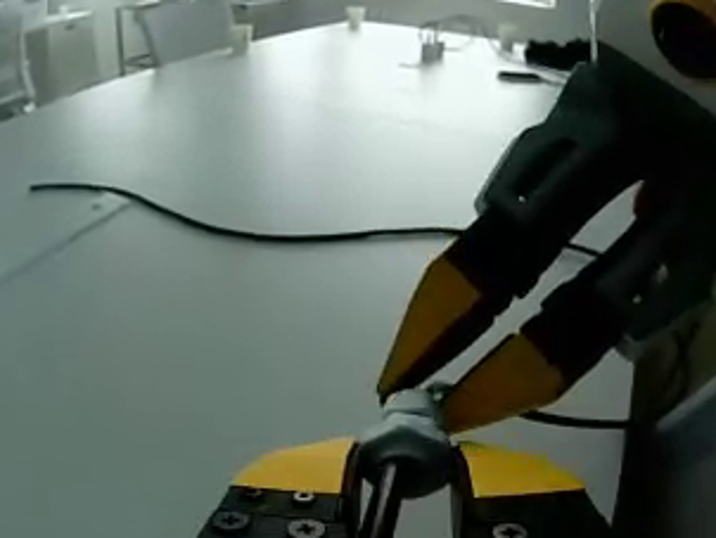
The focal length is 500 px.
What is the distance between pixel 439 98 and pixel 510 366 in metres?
0.957

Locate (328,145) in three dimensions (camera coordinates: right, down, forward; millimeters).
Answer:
(-47, -188, 752)

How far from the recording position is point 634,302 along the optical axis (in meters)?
0.131

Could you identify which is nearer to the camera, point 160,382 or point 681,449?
point 681,449

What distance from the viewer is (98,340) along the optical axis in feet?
1.266

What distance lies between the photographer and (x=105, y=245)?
505 mm

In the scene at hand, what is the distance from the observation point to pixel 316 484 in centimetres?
9.4

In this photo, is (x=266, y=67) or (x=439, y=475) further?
(x=266, y=67)

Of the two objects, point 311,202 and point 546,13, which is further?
point 546,13

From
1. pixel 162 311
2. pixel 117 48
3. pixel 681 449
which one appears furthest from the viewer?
pixel 117 48

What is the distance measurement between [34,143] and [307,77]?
640 millimetres

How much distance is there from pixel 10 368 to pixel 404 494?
38.1 centimetres

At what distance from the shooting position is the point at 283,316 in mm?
425

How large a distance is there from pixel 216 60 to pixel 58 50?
255.9 centimetres

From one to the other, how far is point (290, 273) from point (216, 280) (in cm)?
7.1

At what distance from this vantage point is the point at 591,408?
13.21 inches

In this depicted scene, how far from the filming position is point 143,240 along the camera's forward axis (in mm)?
516

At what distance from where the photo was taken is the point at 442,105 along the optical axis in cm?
95.4

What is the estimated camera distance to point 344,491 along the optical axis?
3.69 inches

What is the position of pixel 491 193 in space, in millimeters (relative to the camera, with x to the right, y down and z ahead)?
(44, -25, 159)

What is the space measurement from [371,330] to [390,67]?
1004mm

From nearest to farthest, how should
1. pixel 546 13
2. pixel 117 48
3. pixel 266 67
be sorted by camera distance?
pixel 266 67 → pixel 546 13 → pixel 117 48

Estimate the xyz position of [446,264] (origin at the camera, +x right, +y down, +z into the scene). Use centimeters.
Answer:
(2.8, -0.1, 15.8)
